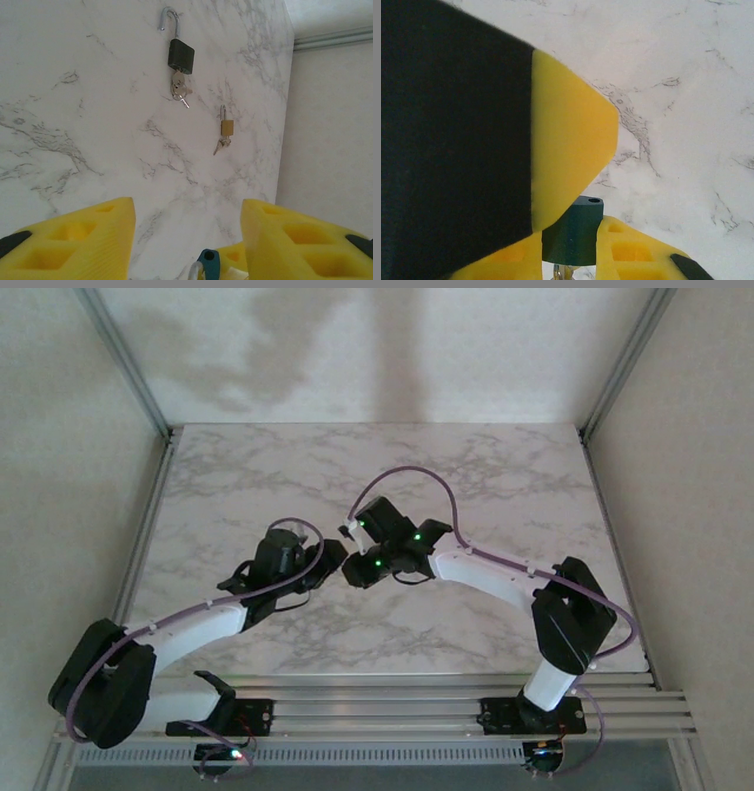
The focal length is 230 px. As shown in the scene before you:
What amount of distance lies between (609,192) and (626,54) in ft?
0.41

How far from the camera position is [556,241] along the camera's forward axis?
8.8 cm

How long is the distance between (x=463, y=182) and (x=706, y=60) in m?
0.21

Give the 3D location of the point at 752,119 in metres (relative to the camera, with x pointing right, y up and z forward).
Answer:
(0.138, 0.016, 0.168)

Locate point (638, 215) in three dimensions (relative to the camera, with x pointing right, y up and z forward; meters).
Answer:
(0.059, -0.062, 0.190)

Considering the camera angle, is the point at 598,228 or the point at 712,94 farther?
the point at 712,94

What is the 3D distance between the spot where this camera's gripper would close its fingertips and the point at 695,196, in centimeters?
13.0

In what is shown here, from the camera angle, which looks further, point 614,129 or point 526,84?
point 614,129

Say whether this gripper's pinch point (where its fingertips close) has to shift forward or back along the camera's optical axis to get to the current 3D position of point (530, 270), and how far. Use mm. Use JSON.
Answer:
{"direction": "back", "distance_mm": 29}

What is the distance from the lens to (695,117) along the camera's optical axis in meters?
0.18

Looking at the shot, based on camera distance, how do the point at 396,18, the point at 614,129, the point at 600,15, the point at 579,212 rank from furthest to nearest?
the point at 600,15
the point at 579,212
the point at 614,129
the point at 396,18

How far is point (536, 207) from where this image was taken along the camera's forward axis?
0.146ft

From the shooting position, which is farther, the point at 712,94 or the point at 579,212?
the point at 712,94

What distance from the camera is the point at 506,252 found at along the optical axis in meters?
0.07

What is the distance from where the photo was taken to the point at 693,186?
0.18 metres

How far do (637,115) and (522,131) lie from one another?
173mm

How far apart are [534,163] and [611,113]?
2.8 centimetres

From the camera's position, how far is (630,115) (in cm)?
19.9

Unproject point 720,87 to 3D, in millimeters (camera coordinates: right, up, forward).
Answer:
(120, 42, 177)

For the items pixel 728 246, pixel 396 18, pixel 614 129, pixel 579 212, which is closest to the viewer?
pixel 396 18

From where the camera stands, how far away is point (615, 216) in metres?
0.20

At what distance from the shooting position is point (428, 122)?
0.04m

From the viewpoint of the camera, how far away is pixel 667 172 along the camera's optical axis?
18.5cm

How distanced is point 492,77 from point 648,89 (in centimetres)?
18.1

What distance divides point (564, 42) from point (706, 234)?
0.21m

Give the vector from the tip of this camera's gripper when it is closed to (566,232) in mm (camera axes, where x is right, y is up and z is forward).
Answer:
(-1, 2, -7)

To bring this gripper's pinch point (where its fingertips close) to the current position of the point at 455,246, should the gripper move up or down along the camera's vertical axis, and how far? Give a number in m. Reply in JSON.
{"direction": "up", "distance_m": 0.017}
